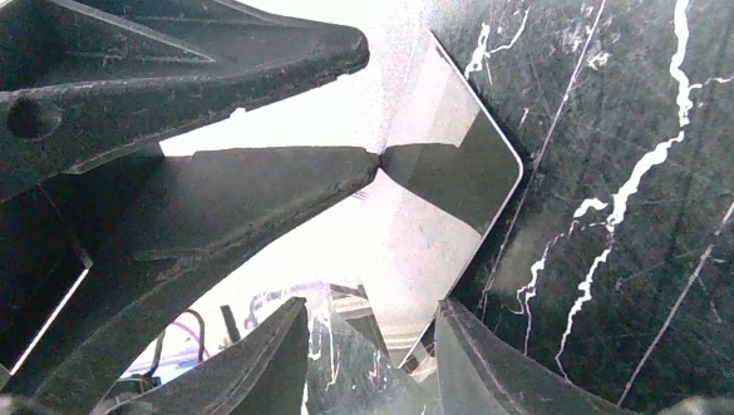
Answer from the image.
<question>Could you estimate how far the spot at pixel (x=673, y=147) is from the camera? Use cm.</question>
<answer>8.4 cm.</answer>
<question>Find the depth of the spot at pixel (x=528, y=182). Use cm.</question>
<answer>11.5 cm.</answer>
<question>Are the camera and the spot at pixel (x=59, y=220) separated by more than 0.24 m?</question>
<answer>No.</answer>
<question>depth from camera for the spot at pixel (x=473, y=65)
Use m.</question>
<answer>0.126 m.</answer>
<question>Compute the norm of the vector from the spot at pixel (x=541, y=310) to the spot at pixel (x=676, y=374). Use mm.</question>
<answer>32 mm.</answer>
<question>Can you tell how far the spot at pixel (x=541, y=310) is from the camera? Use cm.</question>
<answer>11.7 cm.</answer>
